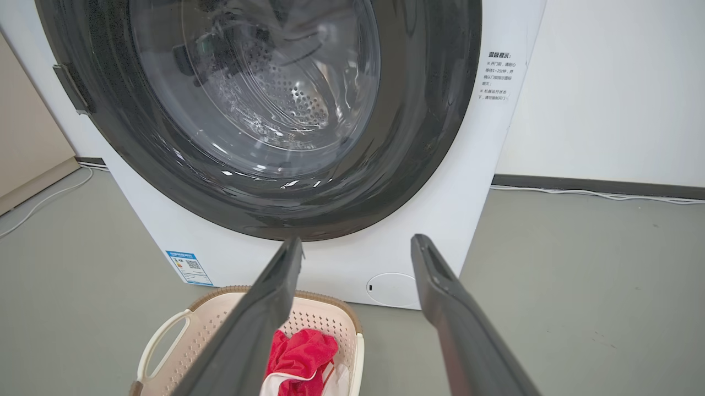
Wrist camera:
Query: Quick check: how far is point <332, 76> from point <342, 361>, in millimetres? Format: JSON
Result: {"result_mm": 453}
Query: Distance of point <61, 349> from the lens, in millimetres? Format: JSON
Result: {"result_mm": 557}
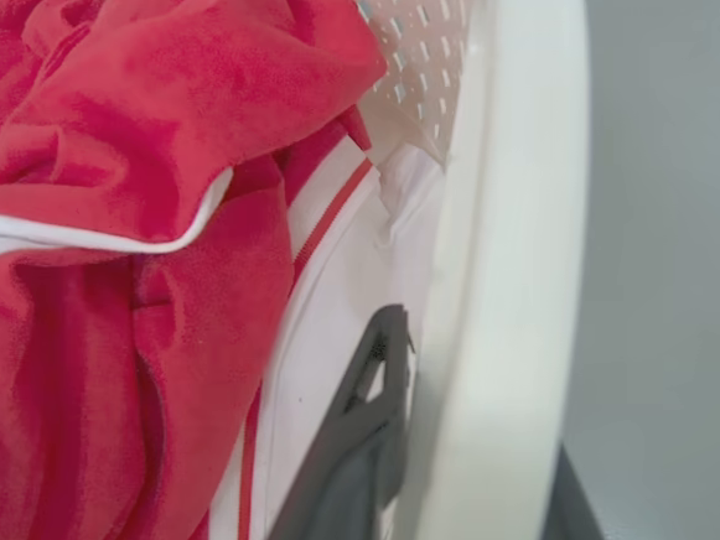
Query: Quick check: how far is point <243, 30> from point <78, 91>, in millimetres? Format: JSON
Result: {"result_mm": 40}
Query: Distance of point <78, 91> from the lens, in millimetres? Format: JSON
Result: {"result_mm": 145}
